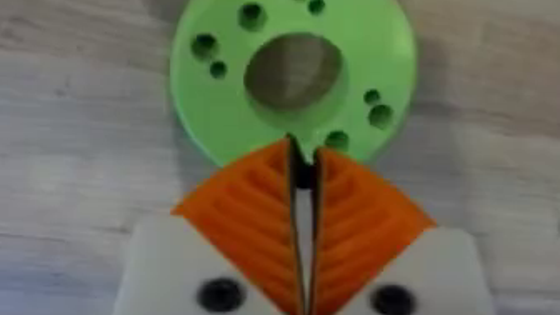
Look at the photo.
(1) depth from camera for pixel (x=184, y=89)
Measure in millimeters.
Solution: roughly 216 millimeters
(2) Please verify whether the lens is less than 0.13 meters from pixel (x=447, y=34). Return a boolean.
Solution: false
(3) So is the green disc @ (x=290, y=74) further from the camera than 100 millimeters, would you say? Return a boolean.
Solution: true
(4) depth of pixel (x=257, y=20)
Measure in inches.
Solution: roughly 8.2 inches
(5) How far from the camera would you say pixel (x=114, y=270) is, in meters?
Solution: roughly 0.276 meters
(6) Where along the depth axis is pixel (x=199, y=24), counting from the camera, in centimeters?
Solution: roughly 20.4 centimeters
